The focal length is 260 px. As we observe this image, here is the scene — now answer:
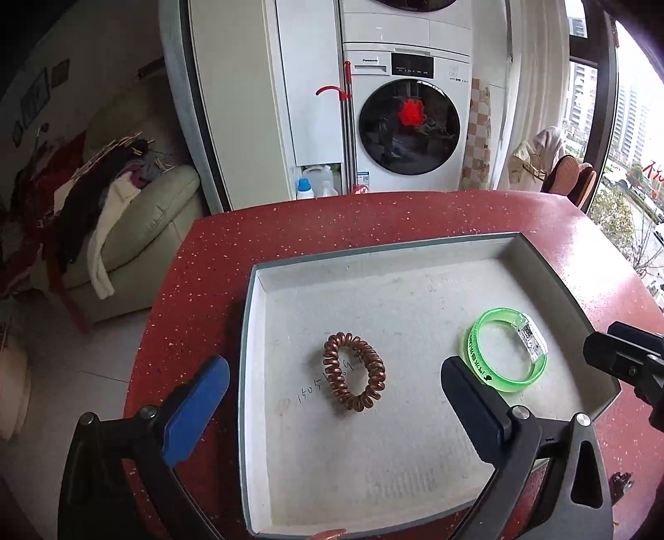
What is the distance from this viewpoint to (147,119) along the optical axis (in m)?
0.81

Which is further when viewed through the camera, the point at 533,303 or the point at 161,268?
the point at 161,268

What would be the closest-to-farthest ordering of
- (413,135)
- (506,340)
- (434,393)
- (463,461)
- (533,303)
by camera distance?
(463,461) → (434,393) → (506,340) → (533,303) → (413,135)

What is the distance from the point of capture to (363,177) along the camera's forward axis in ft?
3.88

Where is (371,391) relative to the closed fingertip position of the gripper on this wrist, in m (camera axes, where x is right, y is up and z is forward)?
(0.024, -0.035, 0.025)

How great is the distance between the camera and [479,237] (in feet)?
0.77

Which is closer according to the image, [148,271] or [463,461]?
[463,461]

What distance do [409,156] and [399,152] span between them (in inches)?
2.11

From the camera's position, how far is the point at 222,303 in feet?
0.81

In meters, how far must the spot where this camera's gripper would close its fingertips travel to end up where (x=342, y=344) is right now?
0.06

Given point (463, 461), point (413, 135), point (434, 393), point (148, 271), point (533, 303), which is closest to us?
point (463, 461)

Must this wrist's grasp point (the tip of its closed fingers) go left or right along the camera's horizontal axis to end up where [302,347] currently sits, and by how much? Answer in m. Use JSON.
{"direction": "left", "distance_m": 0.026}

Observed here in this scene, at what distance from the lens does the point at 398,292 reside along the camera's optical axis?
23.0 cm

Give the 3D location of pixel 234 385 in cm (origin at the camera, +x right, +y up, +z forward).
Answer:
(-8.1, -8.2, 18.4)

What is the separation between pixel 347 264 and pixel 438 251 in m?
0.09

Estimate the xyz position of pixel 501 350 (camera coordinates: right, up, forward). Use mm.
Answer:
(141, -56, 177)

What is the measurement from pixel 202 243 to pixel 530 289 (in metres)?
0.42

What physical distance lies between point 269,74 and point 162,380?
0.87 m

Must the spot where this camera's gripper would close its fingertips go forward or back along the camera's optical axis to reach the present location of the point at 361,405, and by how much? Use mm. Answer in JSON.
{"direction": "forward", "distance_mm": 22}

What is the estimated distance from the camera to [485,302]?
0.703 ft

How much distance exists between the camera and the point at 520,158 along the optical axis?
0.72m

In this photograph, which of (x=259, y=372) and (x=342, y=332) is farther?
(x=342, y=332)

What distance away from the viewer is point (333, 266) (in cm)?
23.2

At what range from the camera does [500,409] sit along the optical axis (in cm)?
6.4

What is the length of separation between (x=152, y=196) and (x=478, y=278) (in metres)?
0.88

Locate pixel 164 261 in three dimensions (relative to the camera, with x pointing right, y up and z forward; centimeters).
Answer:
(-56.8, 7.4, 72.0)

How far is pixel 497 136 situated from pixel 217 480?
1.70 metres
